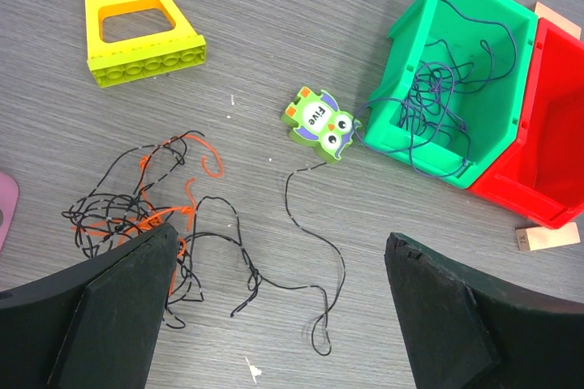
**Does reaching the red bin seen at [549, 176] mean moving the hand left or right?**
right

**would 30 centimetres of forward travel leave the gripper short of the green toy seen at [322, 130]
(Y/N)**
N

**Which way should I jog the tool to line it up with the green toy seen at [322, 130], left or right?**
right

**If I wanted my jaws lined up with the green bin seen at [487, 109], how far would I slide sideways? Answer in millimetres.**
right by 204 millimetres

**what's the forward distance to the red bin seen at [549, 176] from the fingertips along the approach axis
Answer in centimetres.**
18.7 centimetres

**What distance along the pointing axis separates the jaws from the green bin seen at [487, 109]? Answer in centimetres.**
20.9 centimetres

